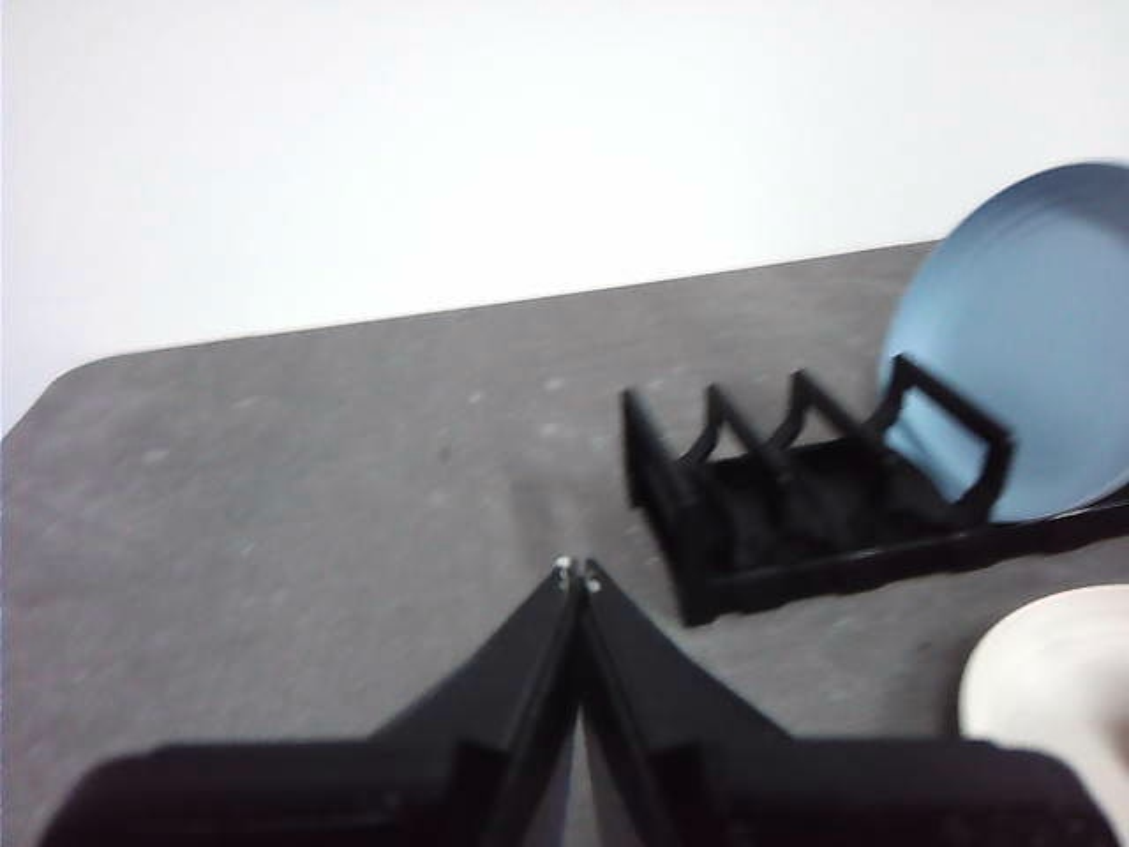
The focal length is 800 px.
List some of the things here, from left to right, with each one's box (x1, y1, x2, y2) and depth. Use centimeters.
1. black dish rack: [623, 356, 1129, 625], 43.8 cm
2. blue plate: [880, 164, 1129, 521], 46.8 cm
3. white plate: [960, 584, 1129, 847], 35.3 cm

